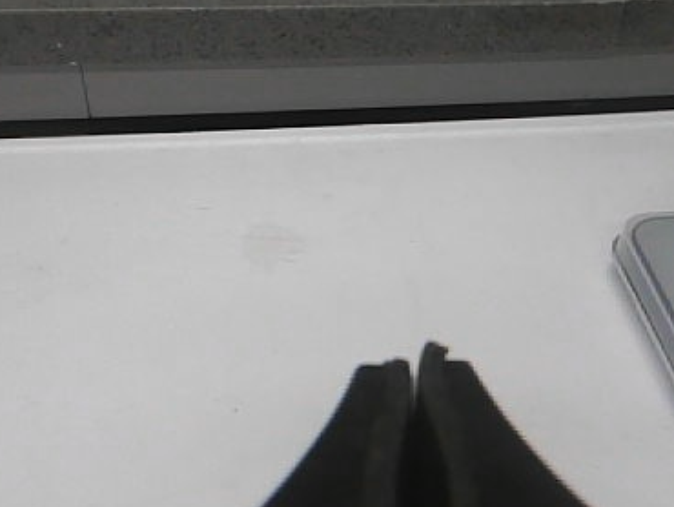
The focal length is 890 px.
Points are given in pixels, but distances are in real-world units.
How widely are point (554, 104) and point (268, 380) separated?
13.03 inches

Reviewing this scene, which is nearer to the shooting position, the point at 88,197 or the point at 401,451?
the point at 401,451

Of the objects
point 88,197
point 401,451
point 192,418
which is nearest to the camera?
point 401,451

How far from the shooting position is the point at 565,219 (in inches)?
22.38

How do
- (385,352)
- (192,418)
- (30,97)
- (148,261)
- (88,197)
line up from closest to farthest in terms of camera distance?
(192,418) < (385,352) < (148,261) < (88,197) < (30,97)

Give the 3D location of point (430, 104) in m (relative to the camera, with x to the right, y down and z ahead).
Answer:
(0.070, -0.110, 0.656)

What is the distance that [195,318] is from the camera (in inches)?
19.90

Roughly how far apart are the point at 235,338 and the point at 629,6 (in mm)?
352

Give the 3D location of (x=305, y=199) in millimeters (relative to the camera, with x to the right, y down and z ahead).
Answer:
(-21, -35, 587)

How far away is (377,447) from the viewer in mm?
96

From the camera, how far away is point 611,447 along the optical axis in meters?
0.43

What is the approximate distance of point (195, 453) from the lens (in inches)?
17.18

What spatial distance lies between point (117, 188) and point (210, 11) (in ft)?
0.43

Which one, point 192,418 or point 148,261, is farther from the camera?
point 148,261

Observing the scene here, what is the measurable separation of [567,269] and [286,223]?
0.18m

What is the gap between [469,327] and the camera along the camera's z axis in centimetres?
49.7

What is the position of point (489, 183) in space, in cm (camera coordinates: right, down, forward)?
(10.3, -4.8, 59.9)

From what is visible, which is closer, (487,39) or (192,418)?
(192,418)

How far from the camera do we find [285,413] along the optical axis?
454mm

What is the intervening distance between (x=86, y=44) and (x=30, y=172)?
92mm

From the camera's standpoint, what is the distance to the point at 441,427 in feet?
0.33

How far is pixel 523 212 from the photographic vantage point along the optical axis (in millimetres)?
575

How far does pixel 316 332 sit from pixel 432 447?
1.293 ft
